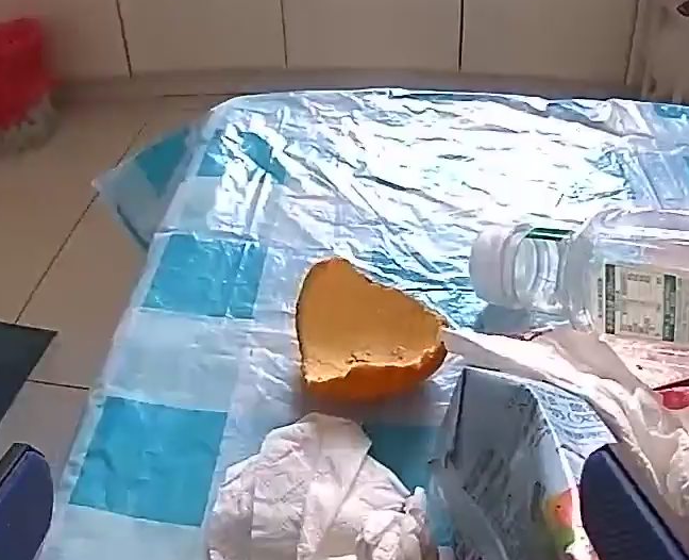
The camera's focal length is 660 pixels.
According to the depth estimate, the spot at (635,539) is 9 centimetres from the camera.
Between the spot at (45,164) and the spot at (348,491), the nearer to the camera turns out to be the spot at (348,491).
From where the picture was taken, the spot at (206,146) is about 43 centimetres away.
